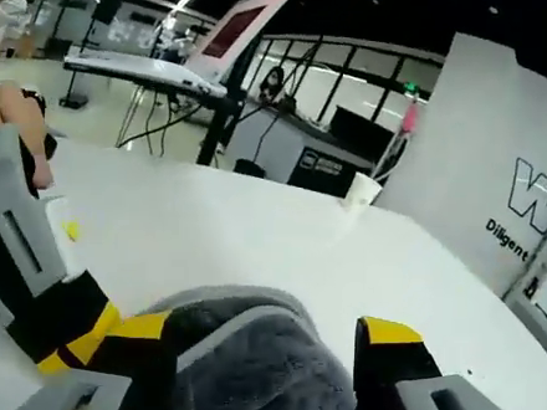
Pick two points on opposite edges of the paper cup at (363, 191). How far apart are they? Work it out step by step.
Physical span: about 7.6 cm
Opposite edges: (356, 208), (370, 177)
Apparent span = sqrt((370 - 356)^2 + (208 - 177)^2) = 34 px
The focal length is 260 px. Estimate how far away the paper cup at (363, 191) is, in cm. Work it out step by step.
Depth = focal length * physical span / apparent span = 260 * 7.6 / 34 = 58.1 cm
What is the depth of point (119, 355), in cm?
6.3
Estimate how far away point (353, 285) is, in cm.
30.4
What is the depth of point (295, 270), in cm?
28.3
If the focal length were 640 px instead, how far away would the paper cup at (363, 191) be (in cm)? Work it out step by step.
Depth = focal length * physical span / apparent span = 640 * 7.6 / 34 = 143.1 cm
